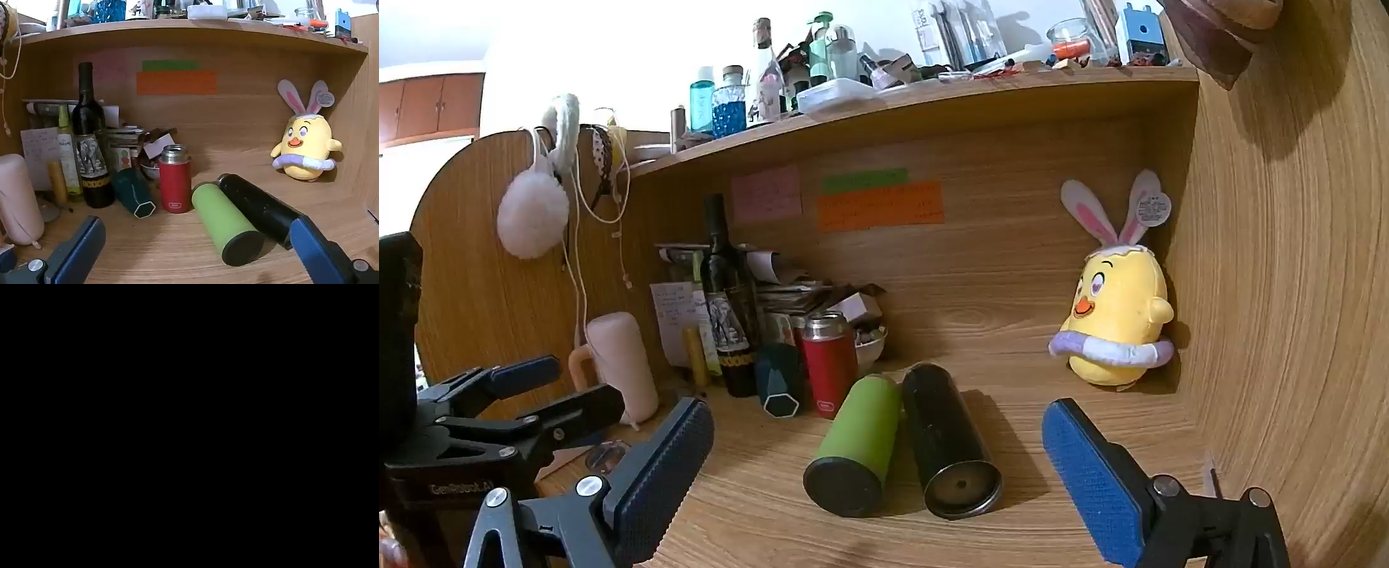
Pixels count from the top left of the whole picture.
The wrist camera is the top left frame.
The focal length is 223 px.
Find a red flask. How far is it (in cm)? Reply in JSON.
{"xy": [175, 178], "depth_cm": 40.2}
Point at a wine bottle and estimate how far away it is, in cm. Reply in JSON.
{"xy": [90, 138], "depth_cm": 38.0}
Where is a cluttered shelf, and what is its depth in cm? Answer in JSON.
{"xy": [198, 29], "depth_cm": 34.1}
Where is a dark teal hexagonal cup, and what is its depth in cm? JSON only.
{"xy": [135, 194], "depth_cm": 39.9}
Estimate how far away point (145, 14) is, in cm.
32.9
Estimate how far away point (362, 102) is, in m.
0.414
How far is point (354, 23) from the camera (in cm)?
37.8
